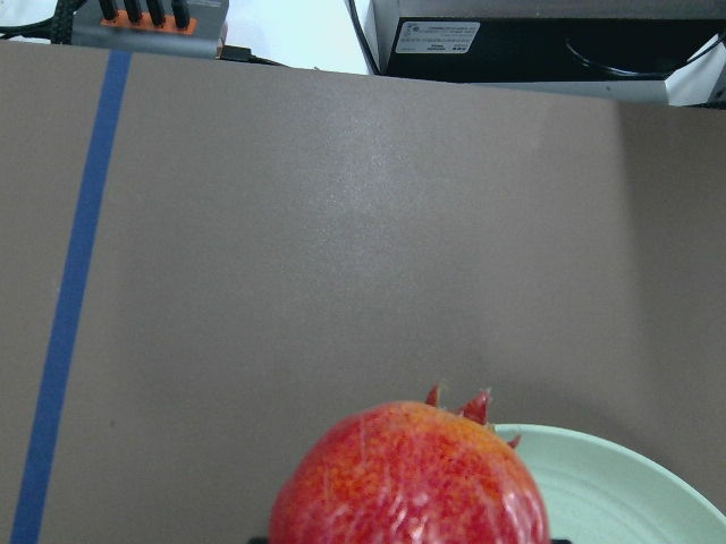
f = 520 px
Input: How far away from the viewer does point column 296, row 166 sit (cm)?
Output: roughly 25.3 cm
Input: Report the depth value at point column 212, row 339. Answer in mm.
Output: roughly 228 mm
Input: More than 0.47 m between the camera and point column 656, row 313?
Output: no
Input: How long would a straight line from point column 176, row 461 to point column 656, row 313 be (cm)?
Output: roughly 23.1 cm
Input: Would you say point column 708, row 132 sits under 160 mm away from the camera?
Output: no
